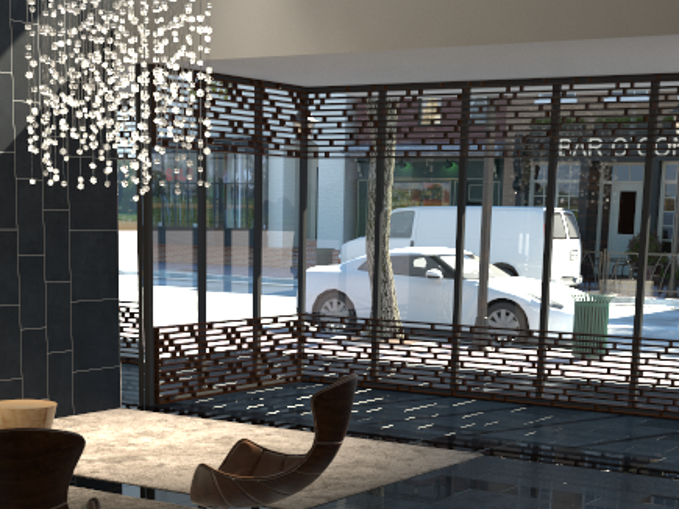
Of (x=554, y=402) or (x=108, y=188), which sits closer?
(x=108, y=188)

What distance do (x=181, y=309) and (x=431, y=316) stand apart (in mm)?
2356

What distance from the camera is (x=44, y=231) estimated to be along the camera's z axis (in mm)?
10555

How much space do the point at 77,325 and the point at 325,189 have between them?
3.34 meters

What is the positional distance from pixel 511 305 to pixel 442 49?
297cm

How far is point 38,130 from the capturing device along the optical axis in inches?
413

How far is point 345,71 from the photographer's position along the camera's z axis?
38.6 feet

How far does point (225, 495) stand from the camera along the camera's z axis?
6171mm

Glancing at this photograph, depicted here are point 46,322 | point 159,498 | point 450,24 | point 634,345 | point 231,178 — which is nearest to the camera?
point 159,498

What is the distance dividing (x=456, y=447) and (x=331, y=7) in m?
3.37

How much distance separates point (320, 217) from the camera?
13331mm

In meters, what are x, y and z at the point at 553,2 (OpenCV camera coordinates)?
(1.42, -1.63, 9.51)

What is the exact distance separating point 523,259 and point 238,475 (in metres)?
6.07

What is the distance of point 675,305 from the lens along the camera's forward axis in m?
11.4

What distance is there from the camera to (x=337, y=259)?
1323 centimetres

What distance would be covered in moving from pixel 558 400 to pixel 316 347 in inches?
104

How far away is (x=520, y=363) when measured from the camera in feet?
40.0

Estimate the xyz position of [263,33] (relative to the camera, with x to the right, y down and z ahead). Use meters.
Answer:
(-0.59, -1.63, 10.80)

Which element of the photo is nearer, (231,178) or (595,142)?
(595,142)

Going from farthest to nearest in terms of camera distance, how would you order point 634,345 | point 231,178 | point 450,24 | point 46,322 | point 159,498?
point 231,178
point 634,345
point 46,322
point 450,24
point 159,498

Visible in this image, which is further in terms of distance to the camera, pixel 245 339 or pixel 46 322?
pixel 245 339

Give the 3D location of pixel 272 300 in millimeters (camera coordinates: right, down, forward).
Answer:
(-645, 455, 13101)

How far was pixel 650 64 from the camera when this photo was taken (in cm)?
1082
